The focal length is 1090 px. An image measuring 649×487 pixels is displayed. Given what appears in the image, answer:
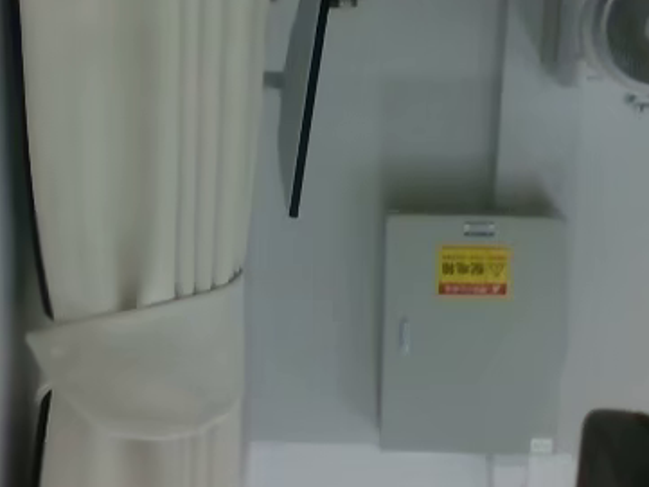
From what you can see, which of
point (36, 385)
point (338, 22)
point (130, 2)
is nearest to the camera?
point (130, 2)

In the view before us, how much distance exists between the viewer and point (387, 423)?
119.29 inches

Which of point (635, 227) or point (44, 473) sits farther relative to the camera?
point (635, 227)

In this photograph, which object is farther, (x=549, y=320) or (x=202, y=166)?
(x=549, y=320)

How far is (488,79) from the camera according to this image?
9.532ft

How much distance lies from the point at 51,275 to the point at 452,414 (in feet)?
7.816

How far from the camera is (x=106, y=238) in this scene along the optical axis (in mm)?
733

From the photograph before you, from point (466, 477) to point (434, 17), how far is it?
4.121 ft

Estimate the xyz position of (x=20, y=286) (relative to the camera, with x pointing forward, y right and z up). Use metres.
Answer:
(0.775, -0.217, -0.031)

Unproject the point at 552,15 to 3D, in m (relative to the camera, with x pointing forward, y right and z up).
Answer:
(2.868, 0.594, 0.597)

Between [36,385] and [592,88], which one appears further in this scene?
[592,88]

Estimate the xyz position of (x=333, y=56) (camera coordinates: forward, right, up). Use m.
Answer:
(2.906, 0.024, 0.501)

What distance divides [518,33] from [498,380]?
0.930m

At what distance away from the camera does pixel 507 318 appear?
9.768 feet

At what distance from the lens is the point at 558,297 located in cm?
296.8

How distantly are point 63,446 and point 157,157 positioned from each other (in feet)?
0.696

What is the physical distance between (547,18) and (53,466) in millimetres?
2365

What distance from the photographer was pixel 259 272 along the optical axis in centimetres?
299.3

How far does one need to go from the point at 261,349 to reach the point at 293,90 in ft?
4.946

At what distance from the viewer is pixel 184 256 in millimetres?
763

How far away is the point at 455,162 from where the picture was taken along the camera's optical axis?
294.3 cm

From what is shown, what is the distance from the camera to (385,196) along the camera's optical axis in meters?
2.960

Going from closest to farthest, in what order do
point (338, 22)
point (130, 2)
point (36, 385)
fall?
point (130, 2) → point (36, 385) → point (338, 22)
